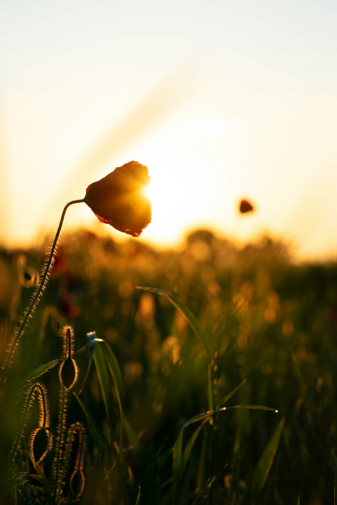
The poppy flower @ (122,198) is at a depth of 45 cm.
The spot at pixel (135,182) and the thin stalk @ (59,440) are 19 cm apart.
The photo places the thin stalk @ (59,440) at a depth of 48 cm.
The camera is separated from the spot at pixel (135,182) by 44 cm.
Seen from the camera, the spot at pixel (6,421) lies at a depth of 43 cm.
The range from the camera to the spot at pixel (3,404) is 43 cm.
